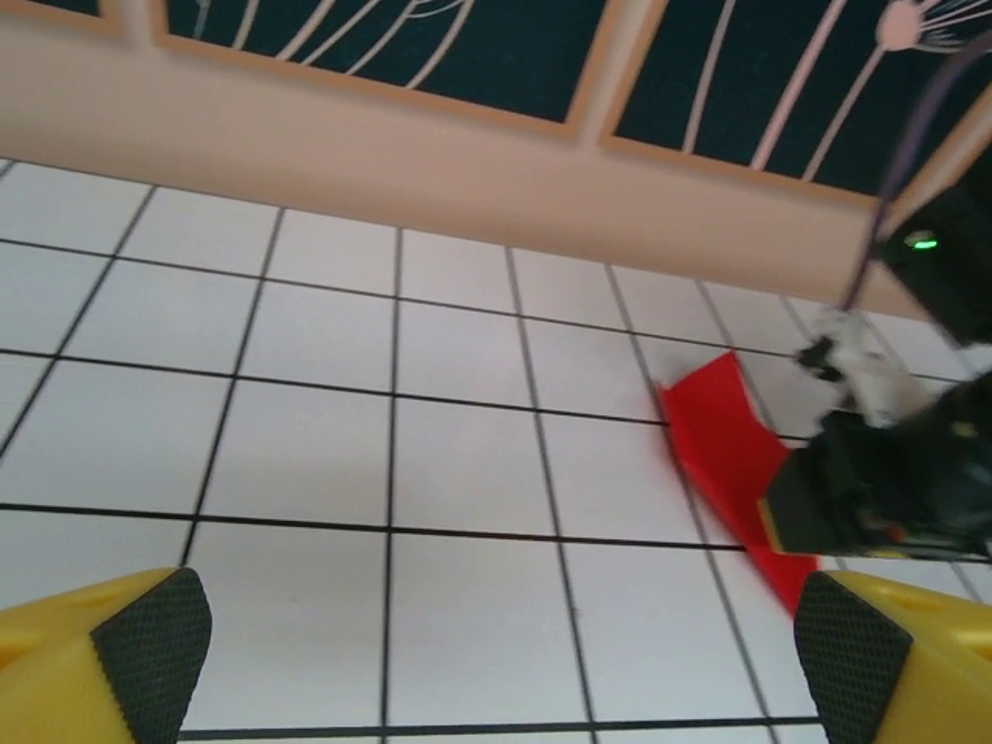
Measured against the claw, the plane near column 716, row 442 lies right.
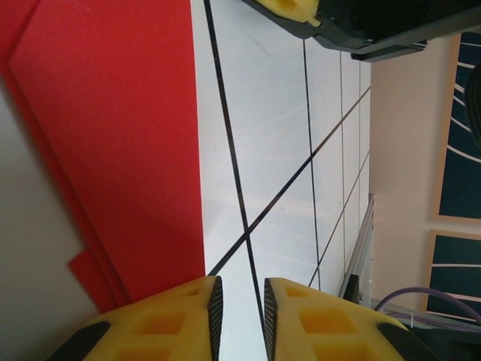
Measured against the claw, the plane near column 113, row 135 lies left.
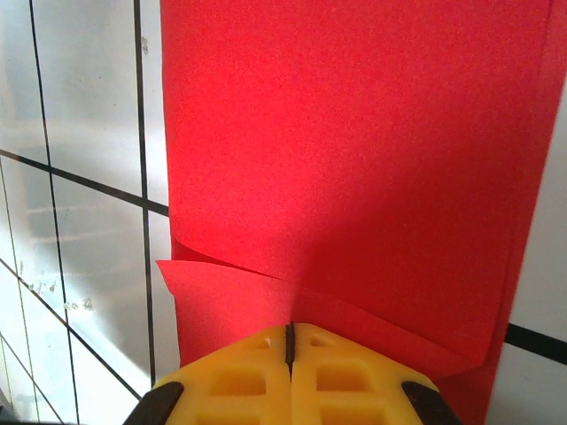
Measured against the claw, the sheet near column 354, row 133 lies right.
